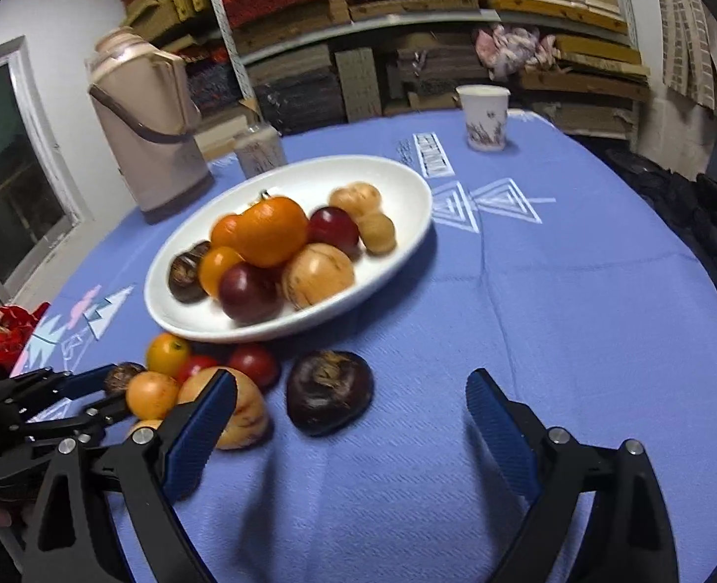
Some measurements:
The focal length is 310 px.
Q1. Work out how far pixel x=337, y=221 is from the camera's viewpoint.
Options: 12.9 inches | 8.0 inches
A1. 8.0 inches

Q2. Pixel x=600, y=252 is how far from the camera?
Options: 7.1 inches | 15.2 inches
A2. 7.1 inches

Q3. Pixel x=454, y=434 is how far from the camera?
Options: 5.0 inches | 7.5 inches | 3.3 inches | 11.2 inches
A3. 5.0 inches

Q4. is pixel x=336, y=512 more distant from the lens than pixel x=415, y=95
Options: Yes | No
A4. No

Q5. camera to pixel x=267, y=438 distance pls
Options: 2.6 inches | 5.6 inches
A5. 5.6 inches

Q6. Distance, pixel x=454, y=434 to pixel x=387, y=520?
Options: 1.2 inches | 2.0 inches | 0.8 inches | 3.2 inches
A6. 2.0 inches

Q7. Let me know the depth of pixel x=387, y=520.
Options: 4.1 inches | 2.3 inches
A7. 4.1 inches

